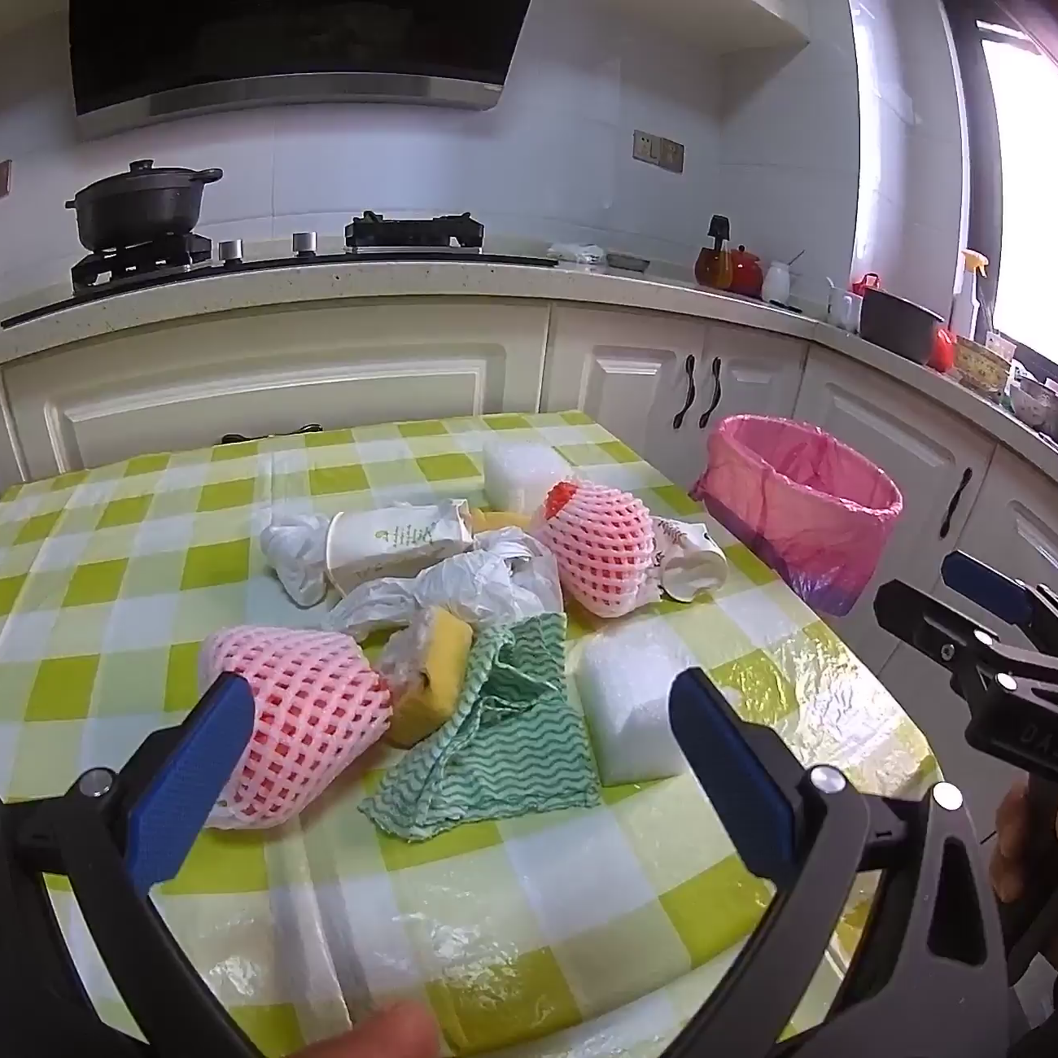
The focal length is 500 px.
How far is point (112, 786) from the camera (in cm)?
6.1
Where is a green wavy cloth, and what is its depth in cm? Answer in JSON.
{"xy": [512, 751], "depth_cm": 24.6}
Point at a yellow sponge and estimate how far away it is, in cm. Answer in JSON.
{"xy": [426, 706], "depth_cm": 21.8}
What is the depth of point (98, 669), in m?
0.26
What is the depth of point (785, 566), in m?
0.41
